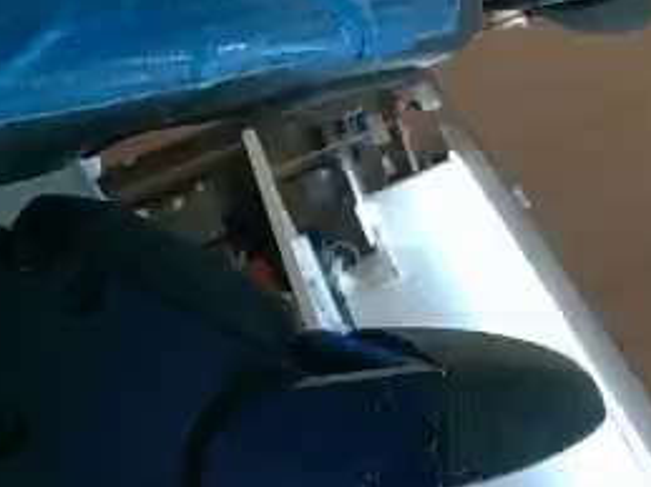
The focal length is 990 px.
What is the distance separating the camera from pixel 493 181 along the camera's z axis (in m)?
3.149

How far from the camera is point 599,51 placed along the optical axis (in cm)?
350.5

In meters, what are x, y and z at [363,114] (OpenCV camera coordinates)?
(0.160, -0.521, 3.995)

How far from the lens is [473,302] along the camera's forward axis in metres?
3.116

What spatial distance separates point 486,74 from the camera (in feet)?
11.939

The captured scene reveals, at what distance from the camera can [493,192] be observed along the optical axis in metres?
3.136

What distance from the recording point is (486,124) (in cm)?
340.0

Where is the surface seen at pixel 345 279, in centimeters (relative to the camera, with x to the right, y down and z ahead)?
(7.7, 12.4, 340.7)

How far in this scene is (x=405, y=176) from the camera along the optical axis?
3.782 m

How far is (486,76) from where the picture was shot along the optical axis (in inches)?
143.27

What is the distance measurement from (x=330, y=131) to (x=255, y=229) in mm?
785

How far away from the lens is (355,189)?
3.714 m

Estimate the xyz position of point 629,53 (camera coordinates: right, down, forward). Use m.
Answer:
(1.092, -0.685, 3.428)
